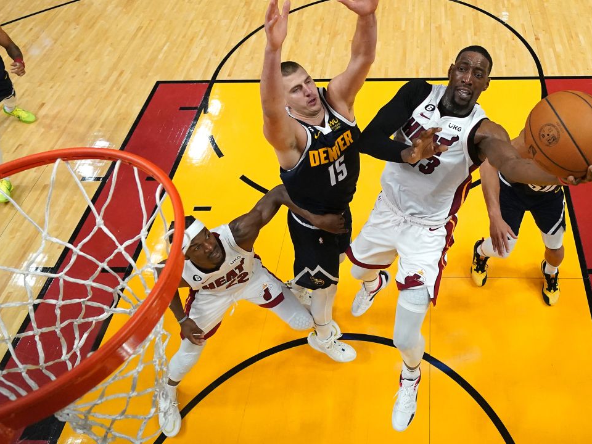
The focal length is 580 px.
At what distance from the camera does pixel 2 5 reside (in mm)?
8608

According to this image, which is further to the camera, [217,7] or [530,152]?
[217,7]

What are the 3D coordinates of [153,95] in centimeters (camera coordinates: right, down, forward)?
(-162, -145, 666)

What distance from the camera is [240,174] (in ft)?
18.3

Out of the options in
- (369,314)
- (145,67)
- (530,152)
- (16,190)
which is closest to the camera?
(530,152)

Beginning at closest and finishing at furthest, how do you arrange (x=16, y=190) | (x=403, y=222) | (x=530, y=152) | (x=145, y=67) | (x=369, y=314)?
(x=530, y=152) < (x=403, y=222) < (x=369, y=314) < (x=16, y=190) < (x=145, y=67)

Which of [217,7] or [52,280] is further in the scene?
[217,7]

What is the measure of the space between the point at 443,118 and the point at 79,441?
3115 mm

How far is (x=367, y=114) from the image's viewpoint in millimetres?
5959

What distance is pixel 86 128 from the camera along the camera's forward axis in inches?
250

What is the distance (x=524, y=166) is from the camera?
298 cm

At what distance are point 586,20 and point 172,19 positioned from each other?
5277 millimetres

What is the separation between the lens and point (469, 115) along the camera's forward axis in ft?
10.9

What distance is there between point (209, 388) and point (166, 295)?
5.77 feet

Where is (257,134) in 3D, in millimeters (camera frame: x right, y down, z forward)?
(-394, -891, 5972)

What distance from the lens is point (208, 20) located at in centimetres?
785

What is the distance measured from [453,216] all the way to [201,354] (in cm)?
203

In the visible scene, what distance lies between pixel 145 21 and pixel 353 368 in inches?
233

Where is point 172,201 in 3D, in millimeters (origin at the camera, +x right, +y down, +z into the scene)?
(-576, -94, 2735)

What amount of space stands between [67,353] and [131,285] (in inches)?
28.9

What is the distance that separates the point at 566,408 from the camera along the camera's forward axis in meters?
3.75

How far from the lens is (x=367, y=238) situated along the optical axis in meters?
3.78
